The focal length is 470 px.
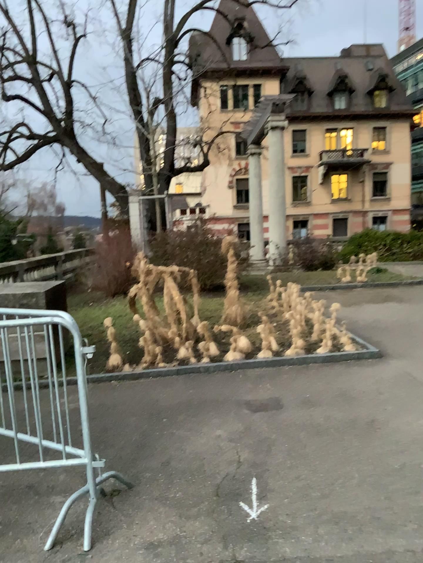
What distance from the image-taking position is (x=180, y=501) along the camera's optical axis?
2.66 meters

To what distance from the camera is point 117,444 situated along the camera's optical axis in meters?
3.43

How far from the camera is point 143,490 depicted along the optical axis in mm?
2793

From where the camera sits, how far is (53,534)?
241cm

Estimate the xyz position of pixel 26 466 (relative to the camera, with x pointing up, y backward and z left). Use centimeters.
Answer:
(-102, -250, 98)

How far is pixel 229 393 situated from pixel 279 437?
1096 mm

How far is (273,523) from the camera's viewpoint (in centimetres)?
240

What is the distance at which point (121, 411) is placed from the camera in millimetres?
4098

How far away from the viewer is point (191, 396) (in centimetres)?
441

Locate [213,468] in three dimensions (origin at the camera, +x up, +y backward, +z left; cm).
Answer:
(-124, -301, -2)

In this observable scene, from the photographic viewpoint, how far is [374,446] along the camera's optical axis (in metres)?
3.12

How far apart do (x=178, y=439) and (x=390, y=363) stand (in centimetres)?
266

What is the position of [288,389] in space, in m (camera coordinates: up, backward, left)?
(-1.09, -4.46, -0.74)

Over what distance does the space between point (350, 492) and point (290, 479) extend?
0.36 meters

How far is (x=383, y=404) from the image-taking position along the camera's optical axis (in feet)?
12.6
